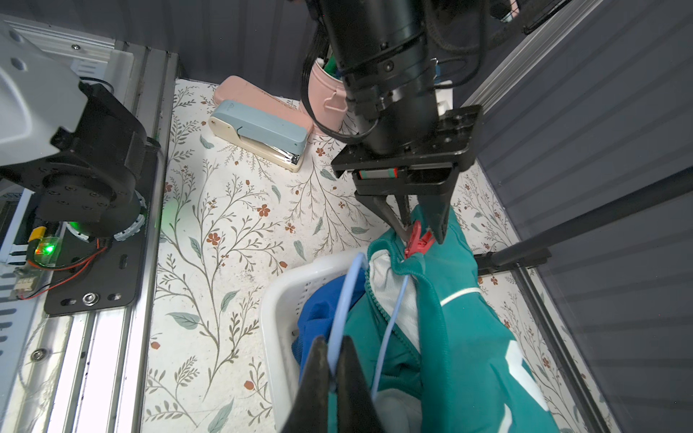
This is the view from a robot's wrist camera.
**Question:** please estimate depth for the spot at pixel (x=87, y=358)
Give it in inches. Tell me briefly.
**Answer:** The distance from the camera to the spot at pixel (x=87, y=358) is 8.9 inches.

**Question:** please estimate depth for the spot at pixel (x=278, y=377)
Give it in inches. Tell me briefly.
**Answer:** The distance from the camera to the spot at pixel (x=278, y=377) is 7.4 inches.

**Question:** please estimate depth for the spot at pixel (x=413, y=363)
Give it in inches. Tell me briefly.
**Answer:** The distance from the camera to the spot at pixel (x=413, y=363) is 8.7 inches.

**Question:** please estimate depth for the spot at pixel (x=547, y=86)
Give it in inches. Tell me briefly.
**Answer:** The distance from the camera to the spot at pixel (x=547, y=86) is 21.8 inches.

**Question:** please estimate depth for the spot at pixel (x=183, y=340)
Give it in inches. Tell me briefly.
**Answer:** The distance from the camera to the spot at pixel (x=183, y=340) is 10.2 inches.

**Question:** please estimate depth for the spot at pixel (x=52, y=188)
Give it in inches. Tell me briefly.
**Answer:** The distance from the camera to the spot at pixel (x=52, y=188) is 6.9 inches.

